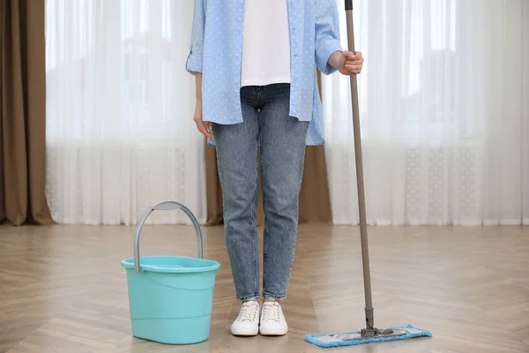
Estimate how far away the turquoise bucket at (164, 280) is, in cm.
178.5
